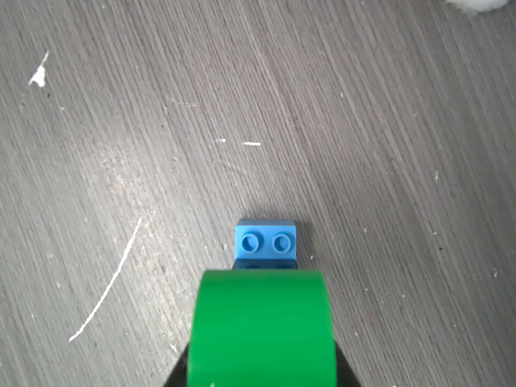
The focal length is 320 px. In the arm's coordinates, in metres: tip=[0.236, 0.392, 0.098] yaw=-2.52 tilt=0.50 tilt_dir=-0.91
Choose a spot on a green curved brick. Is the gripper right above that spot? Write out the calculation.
Green curved brick: at (261, 359)
Spot straight below the gripper: (270, 352)
Error right in the picture ≈ -0.001 m
Error up in the picture ≈ 0.012 m (as if seen from straight overhead; perspective puts the point's pixel below the landing spot)
Picture right, in the arm's axes = (cos(yaw), sin(yaw)) = (cos(-2.52), sin(-2.52)) = (-0.813, -0.582)
Picture up, in the arm's axes = (-sin(yaw), cos(yaw)) = (0.582, -0.813)
Move = error right × picture right + error up × picture up = -0.001 × (-0.813, -0.582) + 0.012 × (0.582, -0.813) = (0.008, -0.009) m
Target = tip + move = (0.236, 0.392) + (0.008, -0.009) = (0.244, 0.383) m
Distance to move = √(0.008² + (-0.009)²) = 0.012 m
Lined up (within 0.02 m)? 0.012 < 0.02, so yes
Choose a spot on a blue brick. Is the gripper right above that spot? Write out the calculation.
Blue brick: at (263, 239)
Spot straight below the gripper: (270, 352)
Error right in the picture ≈ -0.005 m
Error up in the picture ≈ 0.021 m
Picture right, in the arm's axes = (cos(yaw), sin(yaw)) = (cos(-2.52), sin(-2.52)) = (-0.813, -0.582)
Picture up, in the arm's axes = (-sin(yaw), cos(yaw)) = (0.582, -0.813)
Move = error right × picture right + error up × picture up = -0.005 × (-0.813, -0.582) + 0.021 × (0.582, -0.813) = (0.016, -0.014) m
Target = tip + move = (0.236, 0.392) + (0.016, -0.014) = (0.252, 0.378) m
Distance to move = √(0.016² + (-0.014)²) = 0.021 m
Lined up (within 0.02 m)? 0.021 ≥ 0.02, so no
